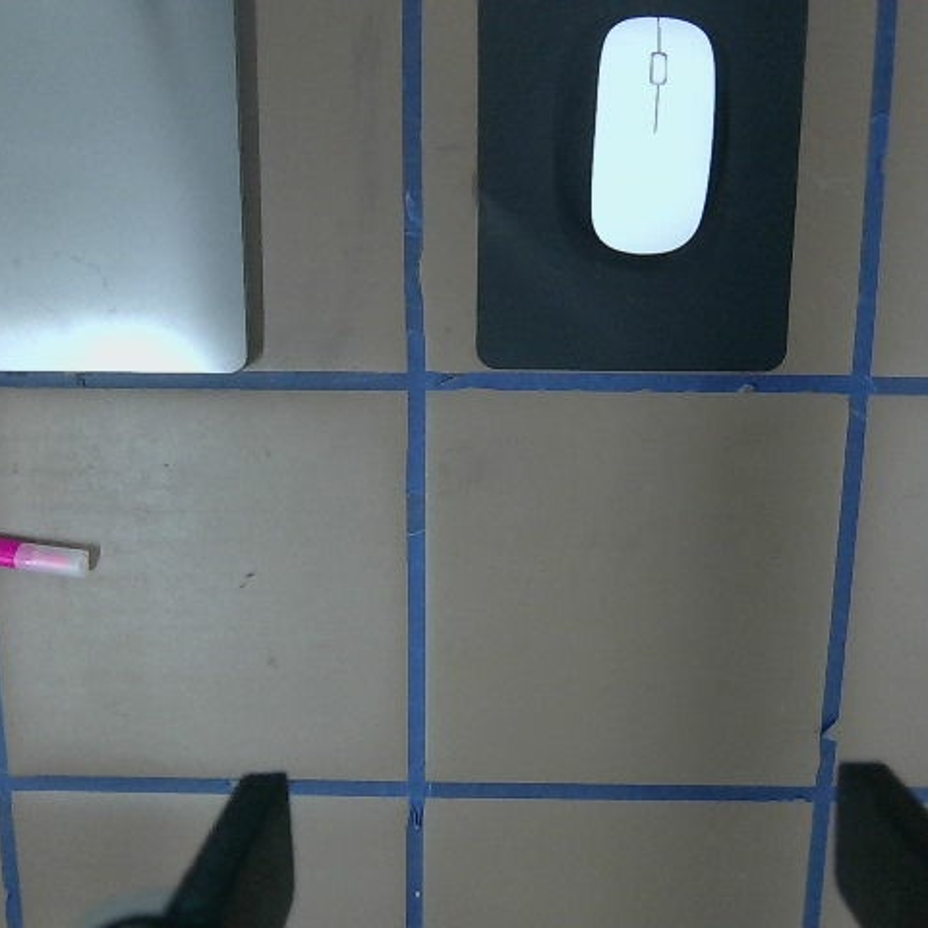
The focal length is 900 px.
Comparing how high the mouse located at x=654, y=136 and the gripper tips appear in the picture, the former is higher.
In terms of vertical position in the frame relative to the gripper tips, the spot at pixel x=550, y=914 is further down.
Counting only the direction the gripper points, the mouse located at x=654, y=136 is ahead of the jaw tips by 305 mm.
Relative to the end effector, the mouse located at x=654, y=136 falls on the right.
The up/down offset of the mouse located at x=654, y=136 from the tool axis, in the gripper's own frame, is 187 mm up.
